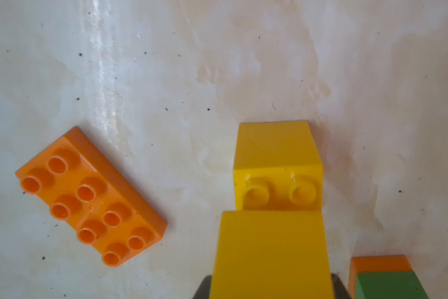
Operator: Okay, and how long is the orange brick located at x=70, y=174 in centimeters? A rough figure will do.
Robot: Approximately 6 centimetres
Operator: width of the orange brick located at x=70, y=174 in centimeters? A rough figure will do.
Robot: Approximately 3 centimetres
